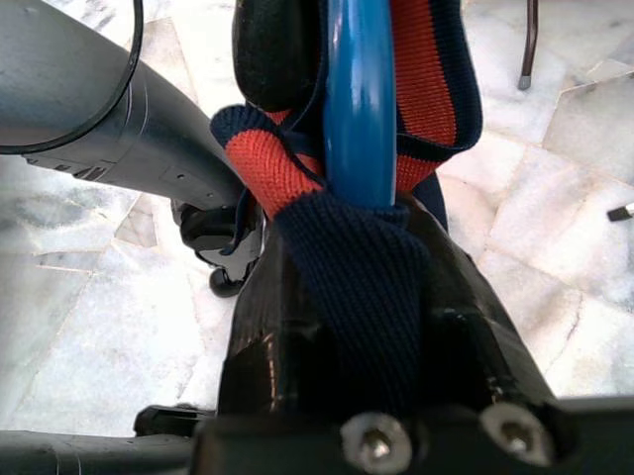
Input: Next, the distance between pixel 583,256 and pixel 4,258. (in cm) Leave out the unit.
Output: 121.0
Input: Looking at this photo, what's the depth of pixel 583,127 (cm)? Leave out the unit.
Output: 89.7
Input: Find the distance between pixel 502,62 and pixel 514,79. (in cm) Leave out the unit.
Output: 5.6
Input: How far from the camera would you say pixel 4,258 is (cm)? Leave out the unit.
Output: 85.8
